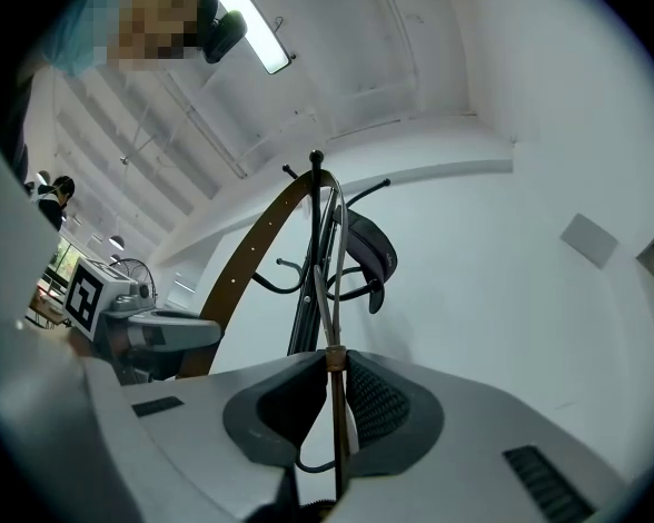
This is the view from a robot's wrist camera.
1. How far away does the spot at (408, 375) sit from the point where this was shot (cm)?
6.5 cm
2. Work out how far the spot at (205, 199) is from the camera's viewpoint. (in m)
3.188 m
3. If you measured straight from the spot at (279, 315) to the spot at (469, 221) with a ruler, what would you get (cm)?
89.0 cm
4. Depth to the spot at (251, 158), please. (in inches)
88.8 in
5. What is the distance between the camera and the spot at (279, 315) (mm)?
692 mm
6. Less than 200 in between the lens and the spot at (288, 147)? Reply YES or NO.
YES
